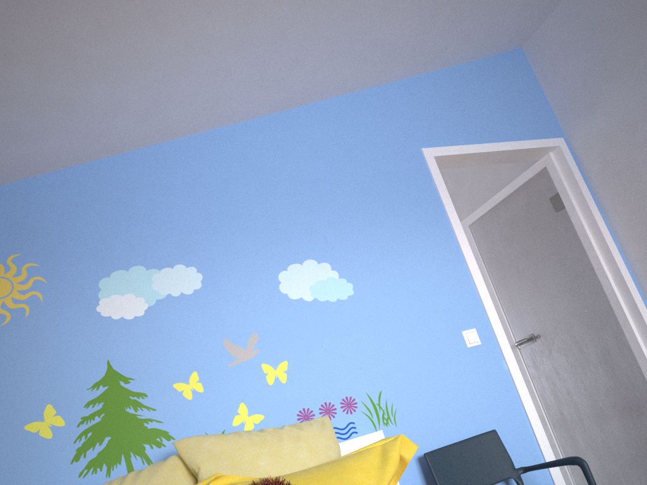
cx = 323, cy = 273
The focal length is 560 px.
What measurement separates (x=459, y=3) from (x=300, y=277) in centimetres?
156

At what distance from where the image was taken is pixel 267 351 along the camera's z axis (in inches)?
90.3

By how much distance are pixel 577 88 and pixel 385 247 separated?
167 centimetres

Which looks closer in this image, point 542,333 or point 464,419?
point 464,419

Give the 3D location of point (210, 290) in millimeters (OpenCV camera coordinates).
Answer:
(-466, 70, 2313)

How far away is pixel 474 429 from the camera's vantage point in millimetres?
2460

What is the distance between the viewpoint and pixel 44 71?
1794mm

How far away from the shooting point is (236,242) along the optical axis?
2.43 metres

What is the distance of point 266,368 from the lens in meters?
2.26

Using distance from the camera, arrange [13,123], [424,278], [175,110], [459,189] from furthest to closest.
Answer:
[459,189] → [424,278] → [175,110] → [13,123]

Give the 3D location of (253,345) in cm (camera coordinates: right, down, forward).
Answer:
(-29, 29, 228)

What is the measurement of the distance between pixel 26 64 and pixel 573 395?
132 inches

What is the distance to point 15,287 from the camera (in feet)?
6.80

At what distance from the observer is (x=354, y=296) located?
2.52 meters

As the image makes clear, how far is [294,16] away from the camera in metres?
2.18

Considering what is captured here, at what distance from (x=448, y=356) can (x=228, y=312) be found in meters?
1.02

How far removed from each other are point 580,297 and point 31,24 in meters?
3.08

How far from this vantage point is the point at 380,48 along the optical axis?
2738 millimetres

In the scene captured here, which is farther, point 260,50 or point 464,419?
point 464,419

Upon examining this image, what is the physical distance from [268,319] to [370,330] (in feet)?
1.53

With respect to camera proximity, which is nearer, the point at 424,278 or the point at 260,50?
the point at 260,50

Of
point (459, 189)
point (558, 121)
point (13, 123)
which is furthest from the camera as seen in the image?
point (459, 189)

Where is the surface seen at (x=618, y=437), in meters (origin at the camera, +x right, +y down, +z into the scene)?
(1.72, 0.96, 3.26)
